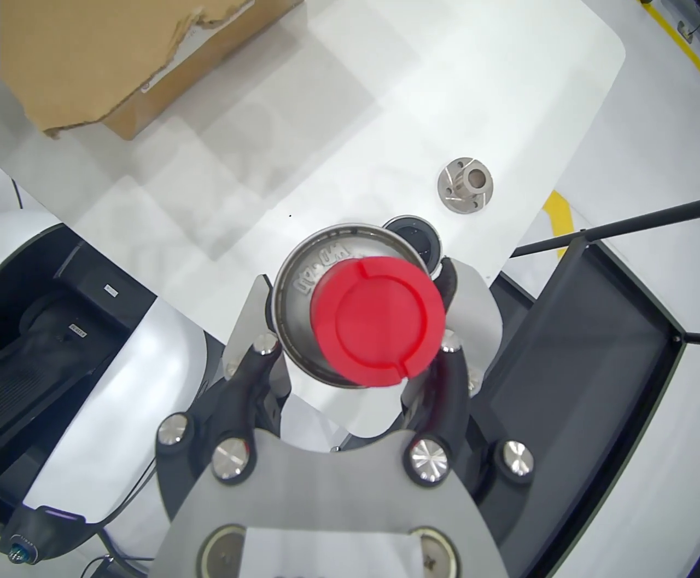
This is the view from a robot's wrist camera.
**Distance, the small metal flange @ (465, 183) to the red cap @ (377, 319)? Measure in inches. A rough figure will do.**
9 in

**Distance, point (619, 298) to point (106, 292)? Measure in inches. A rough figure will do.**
44 in

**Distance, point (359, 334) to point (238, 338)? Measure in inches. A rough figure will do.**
2 in

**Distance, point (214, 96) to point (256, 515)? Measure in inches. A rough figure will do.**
12 in

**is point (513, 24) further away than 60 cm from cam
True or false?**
false

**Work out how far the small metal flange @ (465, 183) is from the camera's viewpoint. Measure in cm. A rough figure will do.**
24 cm

